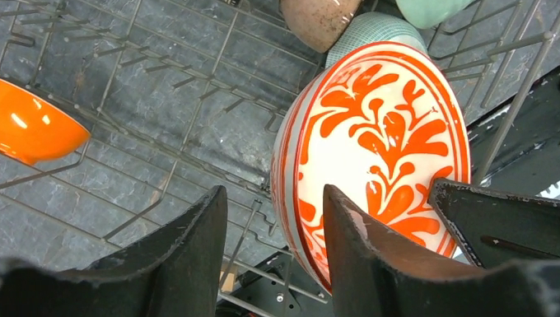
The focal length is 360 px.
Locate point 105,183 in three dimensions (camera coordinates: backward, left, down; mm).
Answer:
(-473, 234, 33)

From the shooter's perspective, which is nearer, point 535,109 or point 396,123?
point 396,123

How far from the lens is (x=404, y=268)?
0.066m

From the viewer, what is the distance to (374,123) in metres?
0.193

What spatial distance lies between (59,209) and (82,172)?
0.211ft

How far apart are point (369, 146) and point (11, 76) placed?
48.8 cm

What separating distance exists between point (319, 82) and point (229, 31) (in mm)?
321

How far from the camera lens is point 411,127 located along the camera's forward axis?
192mm

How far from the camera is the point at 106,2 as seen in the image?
433 mm

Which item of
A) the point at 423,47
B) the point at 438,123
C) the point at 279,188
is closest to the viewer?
the point at 279,188

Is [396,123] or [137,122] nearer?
[396,123]

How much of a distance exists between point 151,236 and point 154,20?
1.342ft

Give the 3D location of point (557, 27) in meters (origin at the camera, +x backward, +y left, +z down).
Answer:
(-0.188, -0.149, -0.070)

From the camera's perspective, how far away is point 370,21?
321 mm

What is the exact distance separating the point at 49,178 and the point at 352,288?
20.20 inches

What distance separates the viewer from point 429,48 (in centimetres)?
41.0

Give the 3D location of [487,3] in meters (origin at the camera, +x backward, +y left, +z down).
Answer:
(-0.404, -0.240, -0.179)

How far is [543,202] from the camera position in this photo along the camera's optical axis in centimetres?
15.3

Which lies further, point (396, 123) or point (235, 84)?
point (235, 84)

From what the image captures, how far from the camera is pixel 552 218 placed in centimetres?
15.3

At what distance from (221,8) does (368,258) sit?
41.5 cm

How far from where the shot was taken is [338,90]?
16.9cm

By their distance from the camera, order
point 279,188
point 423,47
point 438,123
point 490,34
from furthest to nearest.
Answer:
point 490,34 > point 423,47 > point 438,123 > point 279,188
